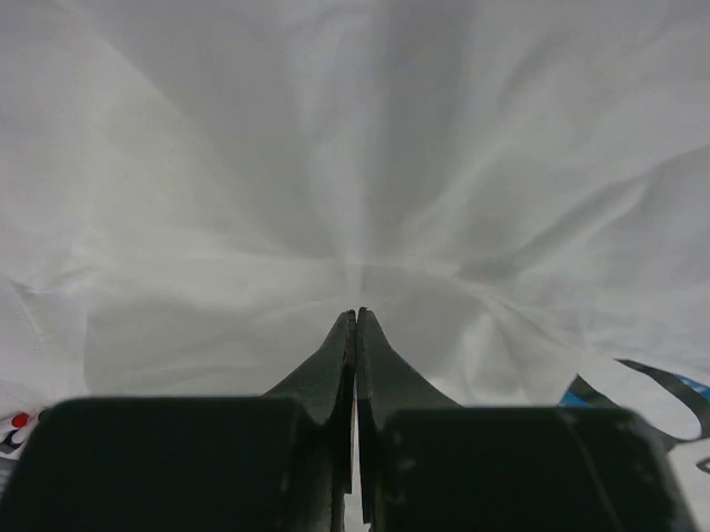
Range to the surface at (x=215, y=255)?
Answer: 17.6 cm.
Depth reading at the surface at (x=682, y=82)?
Answer: 10.4 cm.
The surface at (x=444, y=184) is how far from the camera?
Answer: 13.6 cm.
What's the additional depth of the surface at (x=627, y=206) compared with the surface at (x=551, y=33)?
Answer: 2.4 cm.
how far away is the surface at (x=551, y=33) from the surface at (x=194, y=245)
Answer: 14.2 cm.
What is the depth value of the surface at (x=287, y=210)?
Answer: 15.4 cm.
